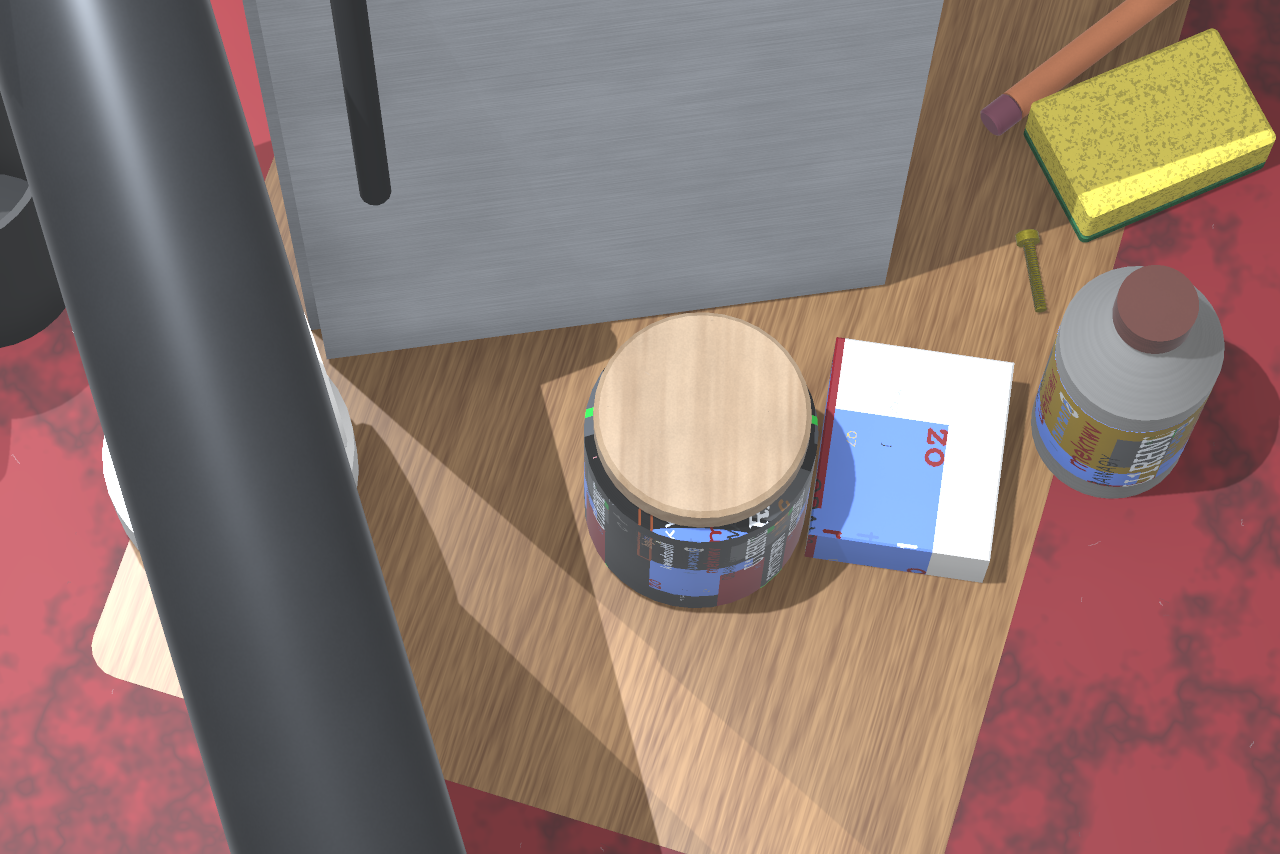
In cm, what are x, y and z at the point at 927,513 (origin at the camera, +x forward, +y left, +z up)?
(139.3, -11.1, -3.4)

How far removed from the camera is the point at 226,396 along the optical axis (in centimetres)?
89.2

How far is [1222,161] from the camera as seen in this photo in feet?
4.75

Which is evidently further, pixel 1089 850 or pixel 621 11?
pixel 1089 850

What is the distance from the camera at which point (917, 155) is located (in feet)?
4.85

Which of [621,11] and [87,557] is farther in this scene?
[87,557]

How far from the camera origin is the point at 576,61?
1.21m

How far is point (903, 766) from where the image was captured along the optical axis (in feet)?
4.56

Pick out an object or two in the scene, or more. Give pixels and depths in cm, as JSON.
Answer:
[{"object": "jar", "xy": [698, 459], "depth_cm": 131.4}, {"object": "bolt", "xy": [1034, 274], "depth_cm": 145.3}]

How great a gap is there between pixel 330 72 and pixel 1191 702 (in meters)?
0.44

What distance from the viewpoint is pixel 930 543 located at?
1389 mm

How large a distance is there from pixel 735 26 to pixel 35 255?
32.9 cm

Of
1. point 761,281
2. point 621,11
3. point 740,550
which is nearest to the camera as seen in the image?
point 621,11

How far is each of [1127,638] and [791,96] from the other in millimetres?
281

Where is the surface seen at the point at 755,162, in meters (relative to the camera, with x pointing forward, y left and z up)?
(1.317, -0.042, 0.097)

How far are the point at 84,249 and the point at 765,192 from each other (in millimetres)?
488

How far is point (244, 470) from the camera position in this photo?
892 mm

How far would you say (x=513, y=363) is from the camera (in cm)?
144.4
